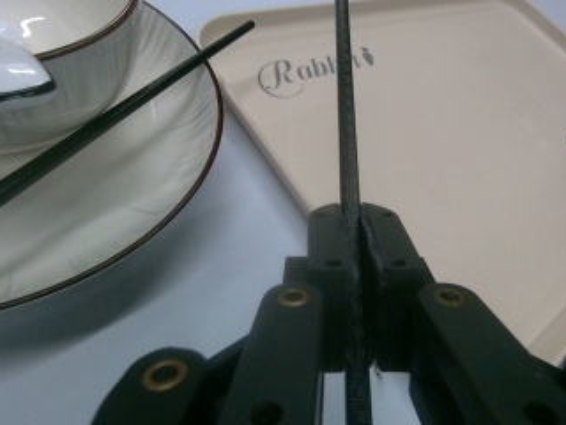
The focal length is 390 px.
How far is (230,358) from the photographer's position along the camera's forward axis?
0.219 ft

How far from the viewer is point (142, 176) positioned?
176 millimetres

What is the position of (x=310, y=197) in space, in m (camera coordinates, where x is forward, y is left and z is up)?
(0.199, -0.015, 0.008)

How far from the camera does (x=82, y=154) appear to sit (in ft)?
0.582

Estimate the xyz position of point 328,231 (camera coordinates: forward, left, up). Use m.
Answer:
(0.091, -0.011, -0.004)

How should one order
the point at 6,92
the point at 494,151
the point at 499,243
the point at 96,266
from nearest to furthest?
the point at 6,92 → the point at 96,266 → the point at 499,243 → the point at 494,151

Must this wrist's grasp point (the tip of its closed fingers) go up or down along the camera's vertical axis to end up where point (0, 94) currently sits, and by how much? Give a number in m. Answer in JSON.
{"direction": "up", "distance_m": 0.032}

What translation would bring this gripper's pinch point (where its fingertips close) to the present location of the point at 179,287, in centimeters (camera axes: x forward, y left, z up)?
(5.0, 6.1, -2.4)

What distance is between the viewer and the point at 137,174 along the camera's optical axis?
177 millimetres

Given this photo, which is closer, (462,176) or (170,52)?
(170,52)

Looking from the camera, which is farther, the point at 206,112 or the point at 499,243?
the point at 499,243

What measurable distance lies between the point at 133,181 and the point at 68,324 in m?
0.063

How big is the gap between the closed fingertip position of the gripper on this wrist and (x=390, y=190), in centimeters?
11.3

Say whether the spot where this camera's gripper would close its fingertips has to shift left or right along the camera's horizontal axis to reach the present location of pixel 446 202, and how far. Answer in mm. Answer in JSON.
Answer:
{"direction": "right", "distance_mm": 79}

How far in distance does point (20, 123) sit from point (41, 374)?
0.084 m

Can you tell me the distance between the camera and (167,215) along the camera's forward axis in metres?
0.141

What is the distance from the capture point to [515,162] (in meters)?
0.256

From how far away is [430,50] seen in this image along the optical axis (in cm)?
30.4

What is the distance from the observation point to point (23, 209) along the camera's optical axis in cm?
16.0

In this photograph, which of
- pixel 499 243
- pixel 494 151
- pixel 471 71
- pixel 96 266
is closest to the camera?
pixel 96 266

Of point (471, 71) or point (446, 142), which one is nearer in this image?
point (446, 142)

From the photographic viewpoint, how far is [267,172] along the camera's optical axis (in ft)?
0.669

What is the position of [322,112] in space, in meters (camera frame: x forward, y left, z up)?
(0.235, -0.025, 0.061)

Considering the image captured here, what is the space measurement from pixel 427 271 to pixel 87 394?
0.124 metres

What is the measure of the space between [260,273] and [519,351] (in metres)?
0.127

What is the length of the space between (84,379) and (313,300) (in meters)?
0.109

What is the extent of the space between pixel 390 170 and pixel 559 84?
0.240 metres
